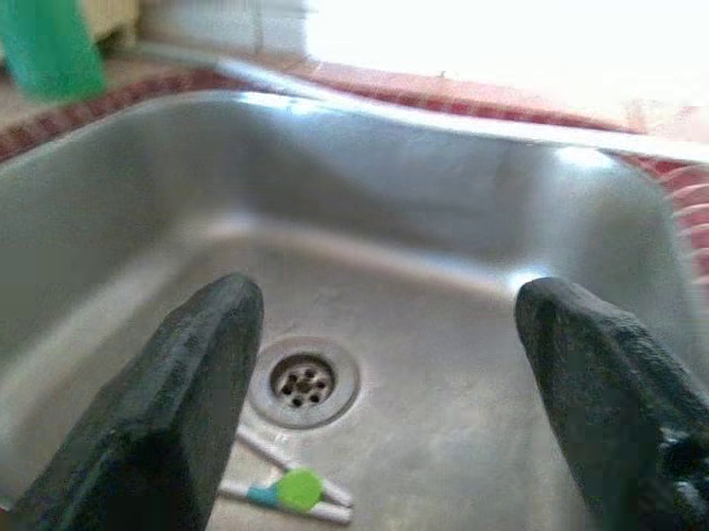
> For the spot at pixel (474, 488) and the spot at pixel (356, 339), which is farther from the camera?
the spot at pixel (356, 339)
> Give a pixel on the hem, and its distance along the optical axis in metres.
I'd need a view that shows the hem, and this one doesn't.
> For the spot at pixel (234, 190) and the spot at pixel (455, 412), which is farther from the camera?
the spot at pixel (234, 190)
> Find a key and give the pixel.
I can't see the key here.
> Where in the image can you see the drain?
(301, 383)
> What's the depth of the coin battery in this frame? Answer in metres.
I can't answer that: there isn't a coin battery in the photo.
